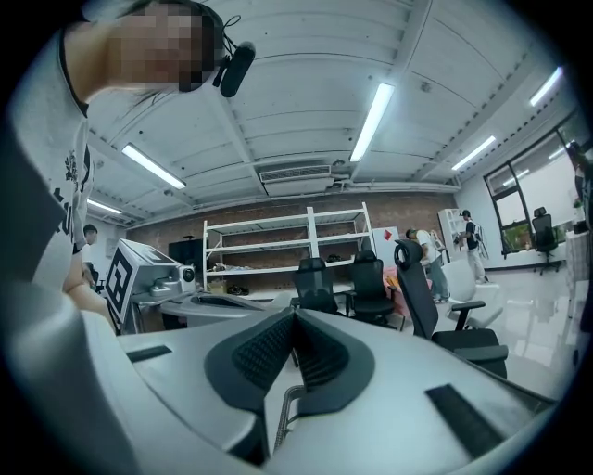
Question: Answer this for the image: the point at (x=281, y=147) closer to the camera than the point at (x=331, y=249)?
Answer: yes

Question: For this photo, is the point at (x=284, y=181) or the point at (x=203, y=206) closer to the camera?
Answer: the point at (x=284, y=181)

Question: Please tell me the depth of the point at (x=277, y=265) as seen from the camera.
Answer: roughly 2.45 meters

